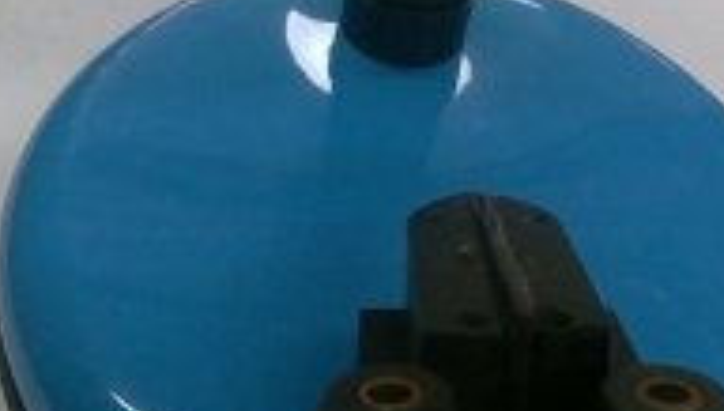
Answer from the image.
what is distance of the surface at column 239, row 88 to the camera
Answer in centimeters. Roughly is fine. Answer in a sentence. The estimated depth of the surface at column 239, row 88 from the camera is 15 centimeters.
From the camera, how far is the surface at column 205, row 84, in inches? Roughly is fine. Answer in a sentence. Relative to the camera, the surface at column 205, row 84 sits at a depth of 6 inches.
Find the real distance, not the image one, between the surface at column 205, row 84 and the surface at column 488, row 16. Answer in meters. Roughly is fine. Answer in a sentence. A string stretched from the surface at column 205, row 84 to the surface at column 488, row 16 would measure 0.06 meters.
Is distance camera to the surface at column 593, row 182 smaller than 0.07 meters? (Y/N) N.
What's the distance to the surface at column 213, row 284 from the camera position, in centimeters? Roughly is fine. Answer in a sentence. Looking through the camera, the surface at column 213, row 284 is about 12 centimeters away.
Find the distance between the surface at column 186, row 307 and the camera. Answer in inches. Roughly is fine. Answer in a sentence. In this image, the depth of the surface at column 186, row 307 is roughly 5 inches.
